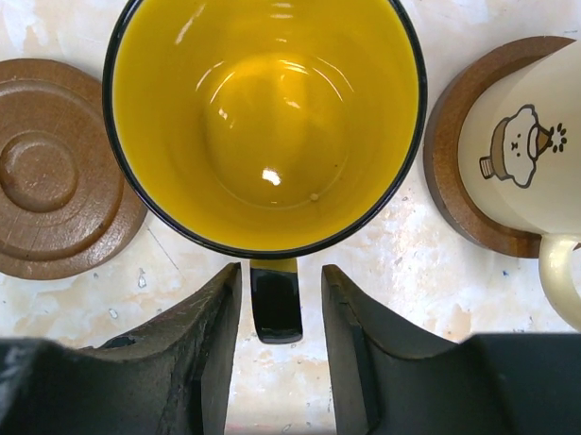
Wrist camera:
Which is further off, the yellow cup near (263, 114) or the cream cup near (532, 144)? The yellow cup is the farther one.
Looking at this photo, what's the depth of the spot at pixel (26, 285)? Its depth is about 197 mm.
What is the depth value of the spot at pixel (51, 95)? The camera is 179 mm from the spot at pixel (51, 95).
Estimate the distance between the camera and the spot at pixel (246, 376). I'd estimate 203 mm.
